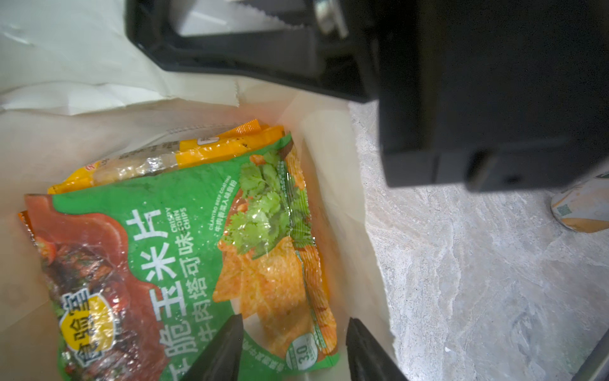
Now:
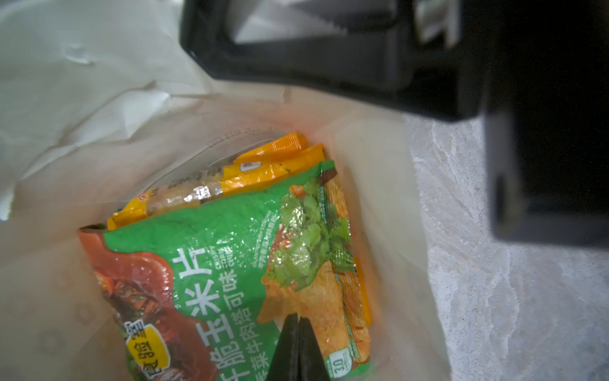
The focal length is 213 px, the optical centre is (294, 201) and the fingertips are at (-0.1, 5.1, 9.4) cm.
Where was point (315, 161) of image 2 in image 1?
[274, 138]
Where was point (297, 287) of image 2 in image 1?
[255, 255]
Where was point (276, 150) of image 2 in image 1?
[237, 132]
